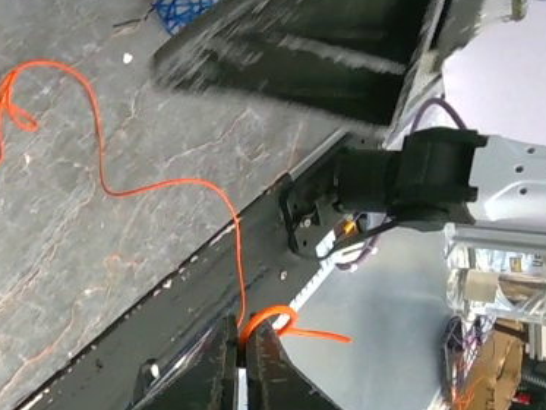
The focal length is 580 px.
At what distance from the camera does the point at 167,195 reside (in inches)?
16.32

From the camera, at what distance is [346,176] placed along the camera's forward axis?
571 mm

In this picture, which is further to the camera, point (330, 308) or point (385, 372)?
point (385, 372)

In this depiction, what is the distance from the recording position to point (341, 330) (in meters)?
0.64

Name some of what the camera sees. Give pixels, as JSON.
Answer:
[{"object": "blue cable", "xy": [185, 3]}]

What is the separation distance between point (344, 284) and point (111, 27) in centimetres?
38.1

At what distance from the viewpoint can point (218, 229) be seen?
0.46 meters

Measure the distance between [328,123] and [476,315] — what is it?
541 millimetres

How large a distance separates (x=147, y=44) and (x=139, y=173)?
3.40 inches

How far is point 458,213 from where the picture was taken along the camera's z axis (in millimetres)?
499

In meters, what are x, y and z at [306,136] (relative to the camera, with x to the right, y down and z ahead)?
(0.032, -0.064, 0.558)

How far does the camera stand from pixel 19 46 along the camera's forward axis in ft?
1.04

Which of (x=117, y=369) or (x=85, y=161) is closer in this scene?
(x=85, y=161)

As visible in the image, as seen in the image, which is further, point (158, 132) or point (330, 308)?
point (330, 308)

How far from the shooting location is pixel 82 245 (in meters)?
0.36

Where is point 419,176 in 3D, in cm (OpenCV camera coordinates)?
(12.8, -2.4, 51.1)

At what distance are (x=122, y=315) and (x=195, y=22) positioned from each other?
0.849ft

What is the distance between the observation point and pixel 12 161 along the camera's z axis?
31.7 cm
